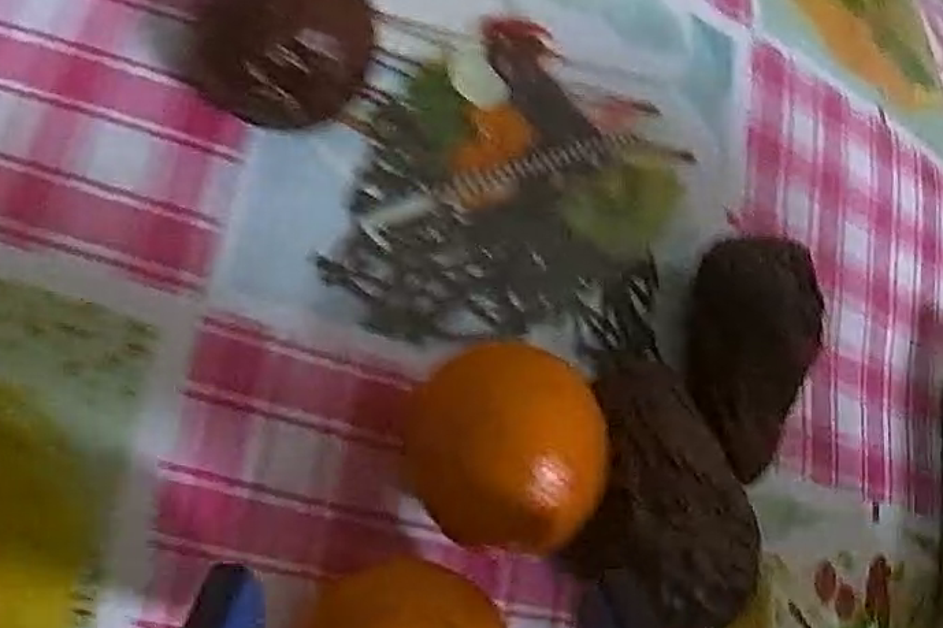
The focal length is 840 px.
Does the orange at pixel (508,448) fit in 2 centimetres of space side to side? no
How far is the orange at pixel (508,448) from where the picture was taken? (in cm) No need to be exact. 12 centimetres or so.
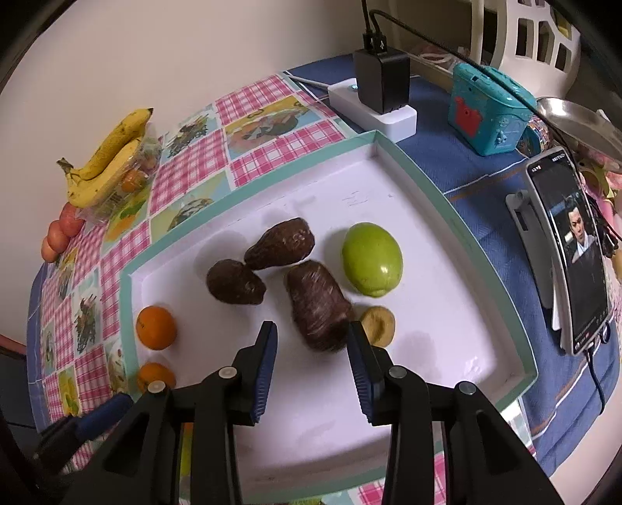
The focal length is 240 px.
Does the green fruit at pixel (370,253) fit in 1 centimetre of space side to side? no
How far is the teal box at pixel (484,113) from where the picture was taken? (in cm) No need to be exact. 14 centimetres or so.
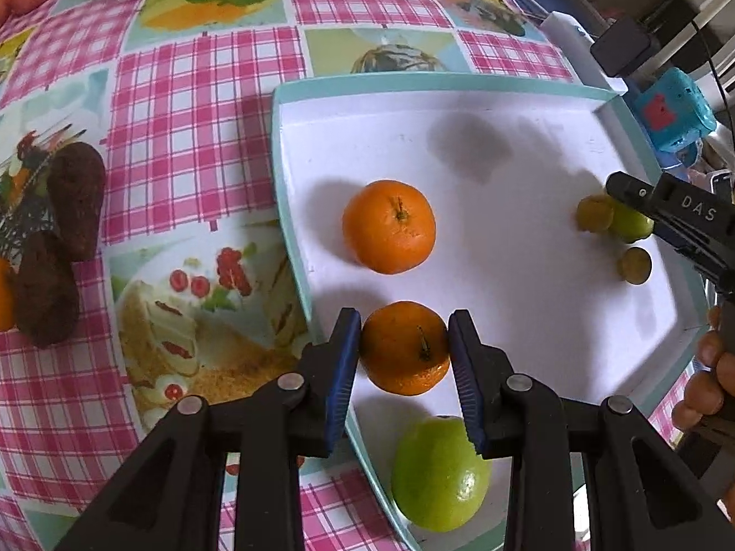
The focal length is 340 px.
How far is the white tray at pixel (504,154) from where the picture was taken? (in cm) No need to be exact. 20 centimetres or so.
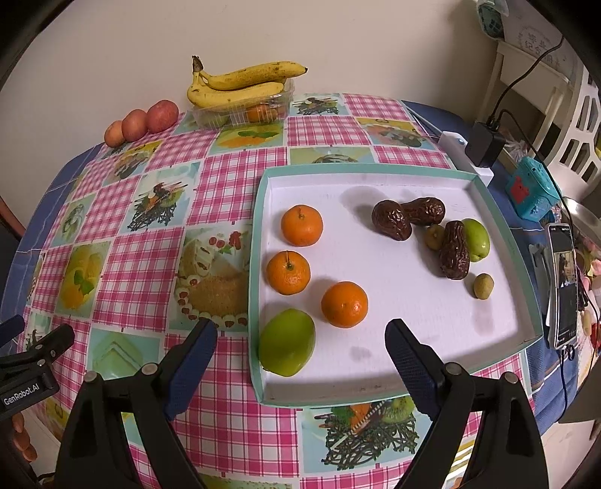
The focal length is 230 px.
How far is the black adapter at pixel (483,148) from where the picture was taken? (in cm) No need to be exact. 22 centimetres or so.
